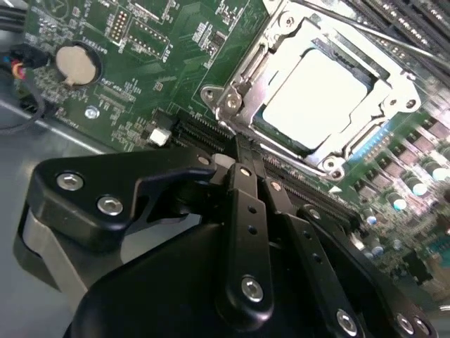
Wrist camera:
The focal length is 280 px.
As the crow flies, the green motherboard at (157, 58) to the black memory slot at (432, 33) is 133 mm.
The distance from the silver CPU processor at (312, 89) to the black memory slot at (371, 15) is 41 mm.
